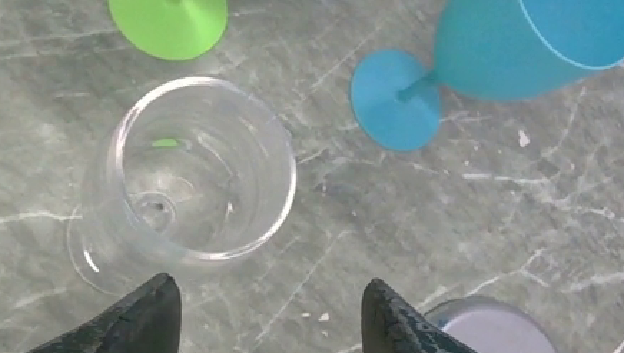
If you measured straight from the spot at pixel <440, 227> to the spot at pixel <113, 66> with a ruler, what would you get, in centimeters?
Roughly 24.2 cm.

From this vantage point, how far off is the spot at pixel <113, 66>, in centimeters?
Somewhere near 36.6 cm.

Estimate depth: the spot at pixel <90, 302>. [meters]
That's 0.332 m.

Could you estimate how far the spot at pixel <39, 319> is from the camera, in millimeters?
Somewhere near 319 mm.

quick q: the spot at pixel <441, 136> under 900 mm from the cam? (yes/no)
Yes.

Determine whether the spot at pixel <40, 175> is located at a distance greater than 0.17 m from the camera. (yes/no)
Yes.

